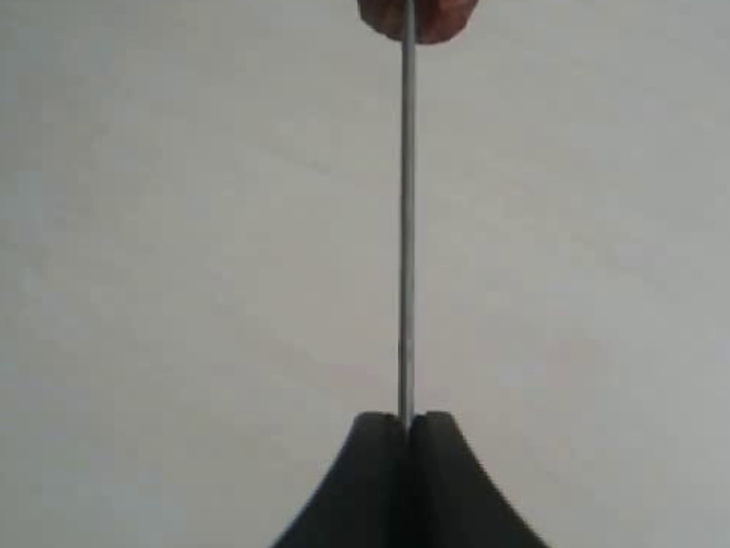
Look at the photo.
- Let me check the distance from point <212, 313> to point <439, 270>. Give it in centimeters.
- Somewhere around 6.9 cm.
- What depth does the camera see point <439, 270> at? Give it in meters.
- 0.221 m.
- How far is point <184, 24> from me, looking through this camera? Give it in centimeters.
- 21.0 cm or so.
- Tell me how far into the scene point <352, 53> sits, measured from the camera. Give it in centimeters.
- Point <352, 53> sits about 20.9 cm away.
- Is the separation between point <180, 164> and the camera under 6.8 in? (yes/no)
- No.
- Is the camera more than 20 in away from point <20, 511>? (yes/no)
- No.
